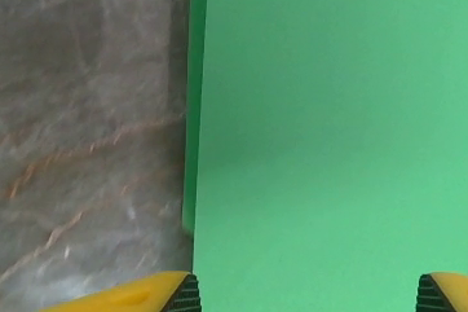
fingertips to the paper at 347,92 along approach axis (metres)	0.05
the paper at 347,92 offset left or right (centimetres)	right 1
